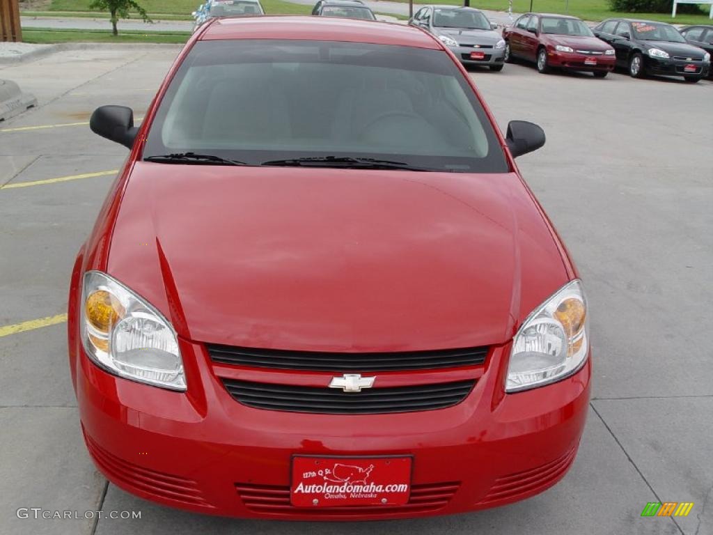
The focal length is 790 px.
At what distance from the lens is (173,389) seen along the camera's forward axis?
2.32 metres

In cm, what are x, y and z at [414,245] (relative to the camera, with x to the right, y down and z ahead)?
(20, -8, 274)

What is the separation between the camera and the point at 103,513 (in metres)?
2.77

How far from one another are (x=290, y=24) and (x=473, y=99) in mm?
1094

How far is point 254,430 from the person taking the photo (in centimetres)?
224

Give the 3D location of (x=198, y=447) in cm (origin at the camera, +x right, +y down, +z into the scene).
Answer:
(-45, 51, 225)

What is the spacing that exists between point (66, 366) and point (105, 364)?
1.56 meters

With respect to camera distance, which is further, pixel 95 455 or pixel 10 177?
pixel 10 177

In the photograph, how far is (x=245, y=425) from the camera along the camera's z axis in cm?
224

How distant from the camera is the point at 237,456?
2.24 metres

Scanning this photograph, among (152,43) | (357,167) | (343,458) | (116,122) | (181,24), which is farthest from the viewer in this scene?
(181,24)

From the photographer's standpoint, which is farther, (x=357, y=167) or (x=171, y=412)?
(x=357, y=167)

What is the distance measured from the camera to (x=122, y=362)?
2404 millimetres

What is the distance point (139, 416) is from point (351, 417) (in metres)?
0.62

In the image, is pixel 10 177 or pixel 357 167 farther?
pixel 10 177

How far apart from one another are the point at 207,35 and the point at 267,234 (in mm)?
1787

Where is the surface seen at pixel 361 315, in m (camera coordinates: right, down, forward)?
(0.01, 0.14, 2.38)

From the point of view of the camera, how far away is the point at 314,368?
91.1 inches

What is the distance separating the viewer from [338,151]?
11.2 ft

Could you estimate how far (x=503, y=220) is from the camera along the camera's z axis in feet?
9.81

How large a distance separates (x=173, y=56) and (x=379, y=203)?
18.4 metres

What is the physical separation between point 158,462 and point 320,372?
546mm

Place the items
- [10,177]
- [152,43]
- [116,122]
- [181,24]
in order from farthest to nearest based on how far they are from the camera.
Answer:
[181,24] > [152,43] > [10,177] > [116,122]
